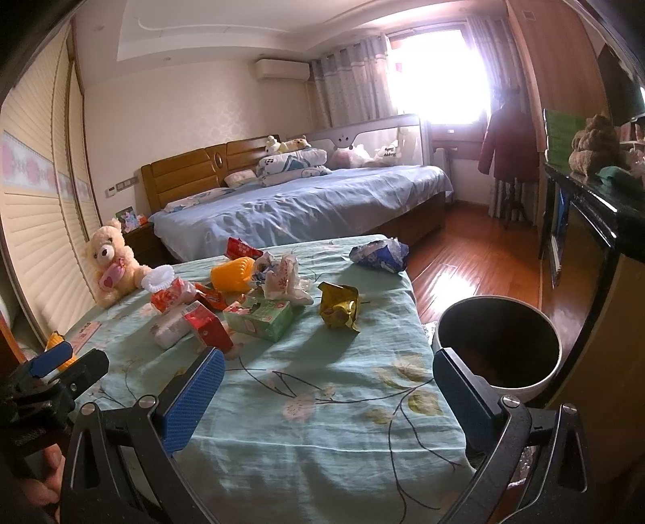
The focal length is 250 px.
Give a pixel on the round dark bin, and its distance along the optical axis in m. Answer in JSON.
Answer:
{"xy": [498, 348], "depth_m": 0.352}

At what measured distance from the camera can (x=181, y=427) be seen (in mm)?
63

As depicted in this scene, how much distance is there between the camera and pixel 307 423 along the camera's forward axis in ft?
0.616

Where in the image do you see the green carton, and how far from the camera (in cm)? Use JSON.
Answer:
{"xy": [260, 317], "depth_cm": 29.6}

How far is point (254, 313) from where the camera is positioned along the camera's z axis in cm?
31.0

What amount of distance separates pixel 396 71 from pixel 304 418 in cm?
326.0

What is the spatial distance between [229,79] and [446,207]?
2994 mm

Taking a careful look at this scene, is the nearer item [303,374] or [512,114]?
[303,374]

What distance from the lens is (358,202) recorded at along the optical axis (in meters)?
1.008

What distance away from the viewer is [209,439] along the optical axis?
17.3 centimetres

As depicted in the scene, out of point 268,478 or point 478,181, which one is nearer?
point 268,478

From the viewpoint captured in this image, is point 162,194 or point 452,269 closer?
point 452,269

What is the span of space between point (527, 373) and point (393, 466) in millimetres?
313

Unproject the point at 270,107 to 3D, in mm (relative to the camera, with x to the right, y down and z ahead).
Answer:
(-750, -2241, 2658)

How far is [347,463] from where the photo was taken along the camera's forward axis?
5.93 inches

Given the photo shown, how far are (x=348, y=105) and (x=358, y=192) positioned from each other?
2.482 meters

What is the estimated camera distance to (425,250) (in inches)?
61.83

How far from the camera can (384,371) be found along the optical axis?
0.746 feet

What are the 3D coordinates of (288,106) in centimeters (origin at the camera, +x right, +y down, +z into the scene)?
(-54.4, -236.8, 282.6)
